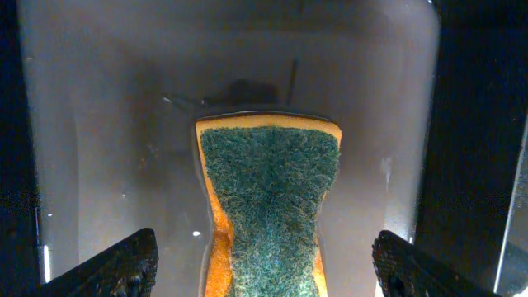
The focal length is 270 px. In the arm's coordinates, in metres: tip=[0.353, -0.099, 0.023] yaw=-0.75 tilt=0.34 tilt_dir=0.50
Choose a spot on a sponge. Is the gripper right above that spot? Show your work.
Sponge: at (270, 153)
Where the gripper would land: (262, 238)
Error right in the image ≈ 0.003 m
Error up in the image ≈ 0.031 m
Image right, in the arm's axes = (cos(yaw), sin(yaw)) = (cos(-0.75), sin(-0.75)) = (0.732, -0.682)
Image up, in the arm's axes = (-sin(yaw), cos(yaw)) = (0.682, 0.732)
Move = error right × image right + error up × image up = 0.003 × (0.732, -0.682) + 0.031 × (0.682, 0.732) = (0.023, 0.021) m
New position = tip + move = (0.353, -0.099) + (0.023, 0.021) = (0.376, -0.078) m
Distance to move = √(0.023² + 0.021²) = 0.031 m
Lined up (within 0.02 m)? 0.031 ≥ 0.02, so no
